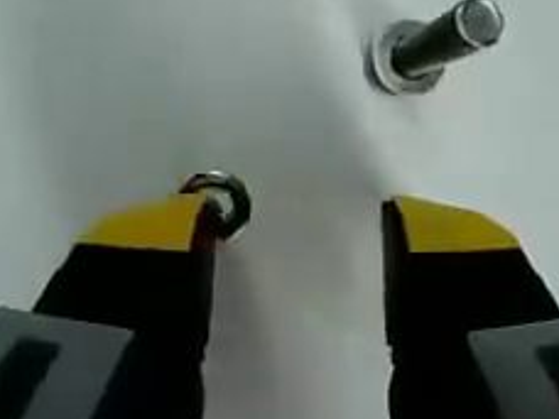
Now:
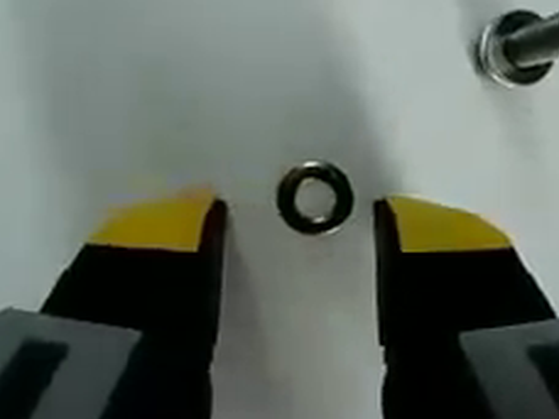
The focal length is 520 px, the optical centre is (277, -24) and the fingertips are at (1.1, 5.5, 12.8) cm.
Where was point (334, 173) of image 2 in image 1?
[233, 182]
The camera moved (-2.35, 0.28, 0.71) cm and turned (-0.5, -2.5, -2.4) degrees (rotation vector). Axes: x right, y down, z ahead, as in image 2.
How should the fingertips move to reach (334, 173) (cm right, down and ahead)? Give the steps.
Same point in image 1: (233, 182)
Lens distortion: too large to triangulate
Depth by eye: about 12.6 cm
Right of the camera: about 1.5 cm
Down from the camera: about 5.1 cm
Offset = (right, down, depth) - fingertips = (1.5, 5.1, 12.6) - (1.1, 5.5, 12.8) = (0.4, -0.4, -0.2) cm
If I closed now, would that point be between the fingertips? yes
